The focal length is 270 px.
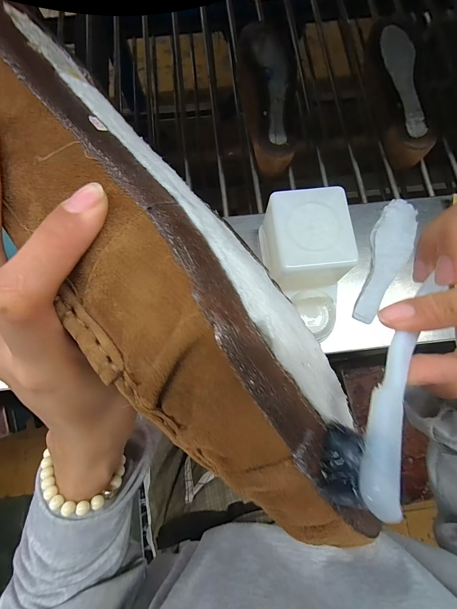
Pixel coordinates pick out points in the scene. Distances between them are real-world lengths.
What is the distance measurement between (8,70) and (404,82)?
629 mm

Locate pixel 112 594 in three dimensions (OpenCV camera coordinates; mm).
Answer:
(-86, 213, 202)

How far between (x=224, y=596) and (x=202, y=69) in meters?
1.863

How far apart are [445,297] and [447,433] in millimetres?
168

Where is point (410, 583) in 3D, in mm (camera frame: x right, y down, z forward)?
(121, 186, 182)

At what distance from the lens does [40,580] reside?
188 mm

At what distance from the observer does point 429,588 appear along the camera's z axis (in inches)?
7.09

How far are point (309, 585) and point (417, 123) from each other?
2.152 feet

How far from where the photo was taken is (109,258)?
0.305 feet

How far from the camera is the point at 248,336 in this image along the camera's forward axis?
9.0 centimetres

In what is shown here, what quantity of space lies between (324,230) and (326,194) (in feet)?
0.162

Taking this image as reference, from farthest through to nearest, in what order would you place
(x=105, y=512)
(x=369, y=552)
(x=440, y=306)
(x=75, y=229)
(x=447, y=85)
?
(x=447, y=85), (x=369, y=552), (x=105, y=512), (x=440, y=306), (x=75, y=229)

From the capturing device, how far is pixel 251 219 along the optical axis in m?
0.452

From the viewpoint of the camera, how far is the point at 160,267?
0.092 metres

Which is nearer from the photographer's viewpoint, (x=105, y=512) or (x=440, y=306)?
(x=440, y=306)

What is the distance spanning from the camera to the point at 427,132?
0.477 metres

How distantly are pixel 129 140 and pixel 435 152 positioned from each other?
684 mm

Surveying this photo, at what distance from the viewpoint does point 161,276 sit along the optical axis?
0.090m

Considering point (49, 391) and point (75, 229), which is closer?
point (75, 229)

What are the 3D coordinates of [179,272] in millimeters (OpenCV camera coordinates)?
(-16, -11, 91)

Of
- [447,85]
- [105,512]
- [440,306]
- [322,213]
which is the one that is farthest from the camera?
[447,85]

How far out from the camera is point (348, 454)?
0.084m

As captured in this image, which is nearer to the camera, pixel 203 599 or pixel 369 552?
pixel 203 599
